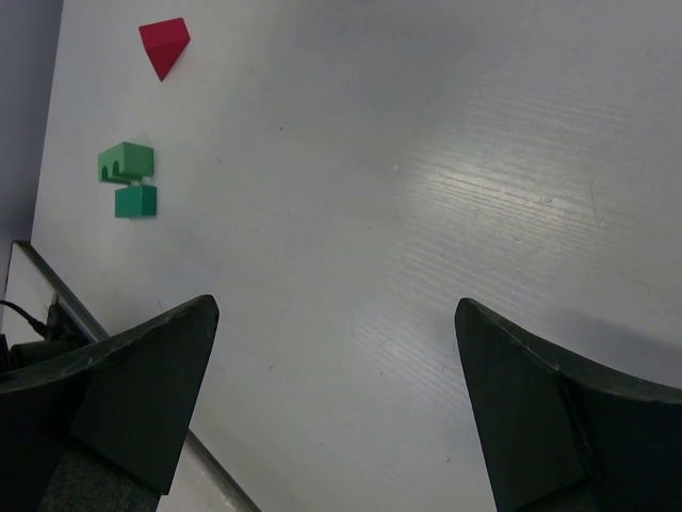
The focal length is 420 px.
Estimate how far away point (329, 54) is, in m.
0.283
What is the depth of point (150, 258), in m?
0.424
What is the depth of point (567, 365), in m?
0.085
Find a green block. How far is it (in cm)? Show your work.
Location: (135, 202)
Edges: (135, 186), (135, 218)
Apparent span = 218 - 186 = 32 px
Real span ≈ 3.2 cm
Distance = focal length × real span / apparent span = 420 × 3.2 / 32 = 42.0 cm
